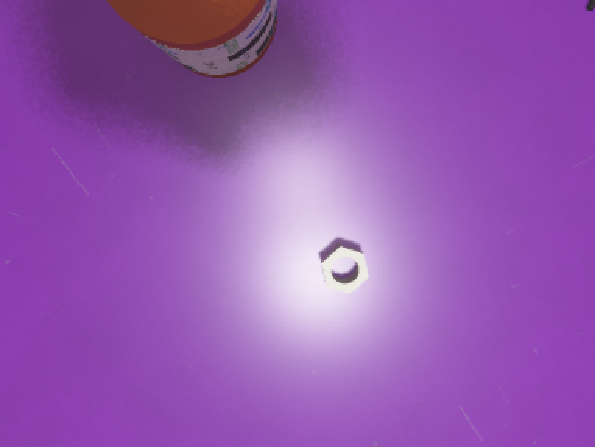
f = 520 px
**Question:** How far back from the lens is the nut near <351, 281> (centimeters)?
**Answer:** approx. 31.2 centimeters

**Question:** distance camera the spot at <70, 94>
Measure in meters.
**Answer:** approx. 0.303 meters

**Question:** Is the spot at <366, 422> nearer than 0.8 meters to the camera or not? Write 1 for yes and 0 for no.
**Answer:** 1

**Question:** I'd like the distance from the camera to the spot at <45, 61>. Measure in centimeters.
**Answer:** approx. 30.1 centimeters

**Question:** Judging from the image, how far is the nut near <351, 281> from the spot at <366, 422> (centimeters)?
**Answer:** approx. 10.4 centimeters

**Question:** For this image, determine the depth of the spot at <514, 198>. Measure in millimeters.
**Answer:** approx. 318 millimeters

